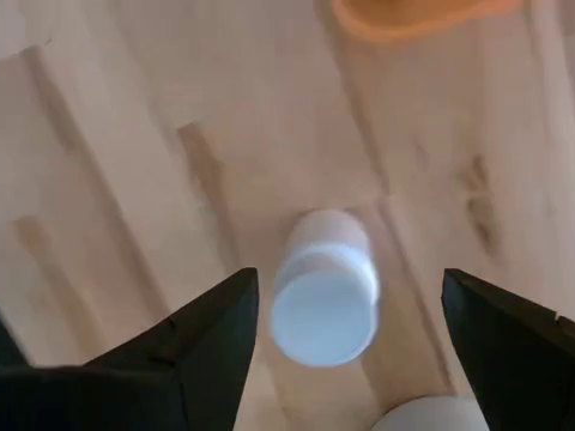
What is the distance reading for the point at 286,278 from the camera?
12.8 cm

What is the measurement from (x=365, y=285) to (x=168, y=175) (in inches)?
4.57

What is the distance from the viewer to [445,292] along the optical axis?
3.92 inches

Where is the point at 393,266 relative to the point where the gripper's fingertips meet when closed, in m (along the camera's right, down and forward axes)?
(0.034, 0.007, 0.085)

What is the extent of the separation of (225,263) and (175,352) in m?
0.14

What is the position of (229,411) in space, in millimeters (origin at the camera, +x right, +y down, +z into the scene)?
(-12, 41, 82)

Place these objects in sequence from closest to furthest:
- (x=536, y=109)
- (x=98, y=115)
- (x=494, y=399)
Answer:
(x=494, y=399)
(x=536, y=109)
(x=98, y=115)

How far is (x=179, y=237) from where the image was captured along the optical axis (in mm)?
202

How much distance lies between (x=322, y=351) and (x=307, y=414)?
11.5cm

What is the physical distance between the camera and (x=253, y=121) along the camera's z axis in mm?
183

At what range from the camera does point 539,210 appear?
6.92 inches

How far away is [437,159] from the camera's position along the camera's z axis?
0.18 meters

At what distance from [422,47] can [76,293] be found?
0.21 m

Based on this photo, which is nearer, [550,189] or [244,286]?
[244,286]

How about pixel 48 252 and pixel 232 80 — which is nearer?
pixel 232 80

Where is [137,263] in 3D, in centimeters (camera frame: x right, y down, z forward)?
(-7.8, 2.5, 20.8)

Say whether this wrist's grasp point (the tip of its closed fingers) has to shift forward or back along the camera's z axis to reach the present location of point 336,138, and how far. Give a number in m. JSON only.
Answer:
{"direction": "forward", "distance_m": 0.073}

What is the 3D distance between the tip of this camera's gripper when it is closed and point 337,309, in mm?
20

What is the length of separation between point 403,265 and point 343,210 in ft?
0.14

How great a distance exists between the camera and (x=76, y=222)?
0.676 ft

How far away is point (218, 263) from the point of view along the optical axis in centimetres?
20.3

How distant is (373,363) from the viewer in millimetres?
208

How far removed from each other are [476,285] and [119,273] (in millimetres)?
182

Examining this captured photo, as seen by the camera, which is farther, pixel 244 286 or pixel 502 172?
pixel 502 172

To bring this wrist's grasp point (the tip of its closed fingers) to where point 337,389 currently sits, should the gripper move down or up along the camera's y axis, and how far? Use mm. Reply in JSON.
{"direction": "down", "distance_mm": 79}

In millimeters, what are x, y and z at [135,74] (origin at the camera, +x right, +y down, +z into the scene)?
(-70, -65, 185)

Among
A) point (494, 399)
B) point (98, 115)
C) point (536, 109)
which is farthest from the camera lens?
point (98, 115)
